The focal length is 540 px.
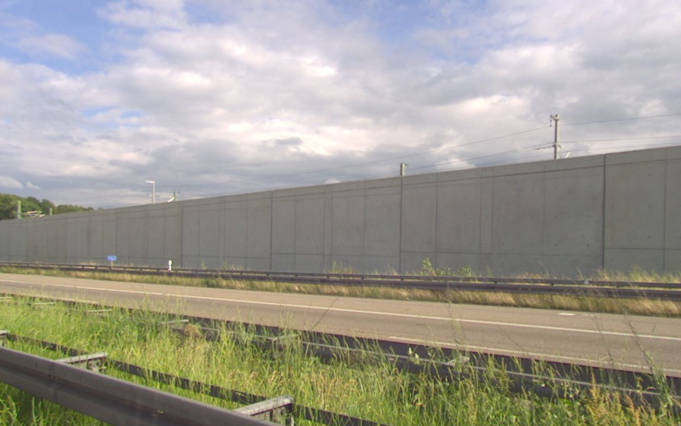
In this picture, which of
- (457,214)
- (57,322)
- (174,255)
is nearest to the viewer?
(57,322)

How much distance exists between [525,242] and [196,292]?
15503mm

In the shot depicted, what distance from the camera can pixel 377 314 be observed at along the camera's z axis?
15207 mm

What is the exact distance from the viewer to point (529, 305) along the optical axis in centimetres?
1789

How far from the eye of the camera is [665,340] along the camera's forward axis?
1034 centimetres

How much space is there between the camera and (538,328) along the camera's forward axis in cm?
1217

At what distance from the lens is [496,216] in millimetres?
25559

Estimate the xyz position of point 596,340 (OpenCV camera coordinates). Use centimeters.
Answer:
(494, 239, 1042)

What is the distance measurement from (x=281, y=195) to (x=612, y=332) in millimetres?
25287

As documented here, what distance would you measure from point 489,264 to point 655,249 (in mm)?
6848

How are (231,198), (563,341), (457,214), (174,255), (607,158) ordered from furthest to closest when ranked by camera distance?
(174,255) > (231,198) > (457,214) > (607,158) > (563,341)

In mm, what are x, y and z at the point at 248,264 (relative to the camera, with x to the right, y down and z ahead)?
(-6232, 3374, 36398)

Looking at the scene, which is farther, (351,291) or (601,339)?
(351,291)

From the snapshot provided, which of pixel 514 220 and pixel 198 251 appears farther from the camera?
pixel 198 251

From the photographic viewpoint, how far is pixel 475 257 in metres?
26.1

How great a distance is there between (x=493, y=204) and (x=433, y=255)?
3938 millimetres

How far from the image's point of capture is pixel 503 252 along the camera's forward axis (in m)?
25.2

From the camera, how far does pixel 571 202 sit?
77.1 ft

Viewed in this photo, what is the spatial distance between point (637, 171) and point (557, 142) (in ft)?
78.5

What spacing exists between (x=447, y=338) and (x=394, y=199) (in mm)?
19048

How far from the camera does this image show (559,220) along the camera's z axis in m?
23.8

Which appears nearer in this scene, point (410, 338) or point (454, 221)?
point (410, 338)

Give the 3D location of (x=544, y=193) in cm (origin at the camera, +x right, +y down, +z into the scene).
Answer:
(900, -81, 2423)
